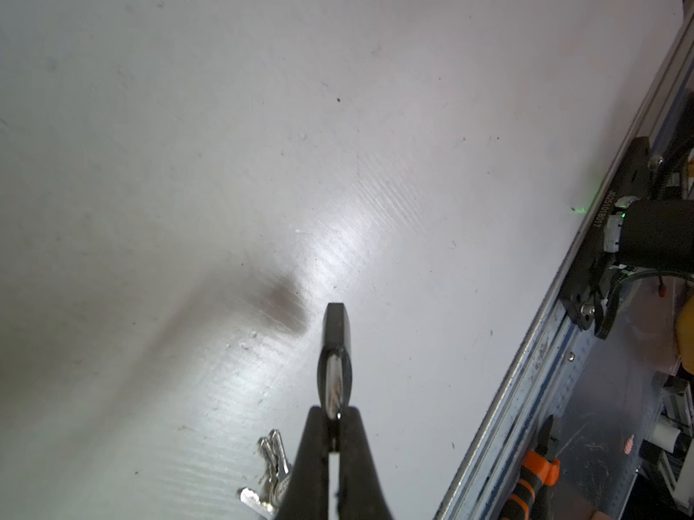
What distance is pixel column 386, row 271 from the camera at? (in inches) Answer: Estimated at 6.7 in.
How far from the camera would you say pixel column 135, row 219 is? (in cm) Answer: Somewhere near 10.3 cm.
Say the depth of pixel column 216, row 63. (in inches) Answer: Its depth is about 4.3 in.
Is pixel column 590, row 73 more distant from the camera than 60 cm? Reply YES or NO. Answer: NO
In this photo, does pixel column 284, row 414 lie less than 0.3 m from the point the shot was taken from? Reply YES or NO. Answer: YES
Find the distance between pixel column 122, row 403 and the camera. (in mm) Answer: Approximately 110 mm.
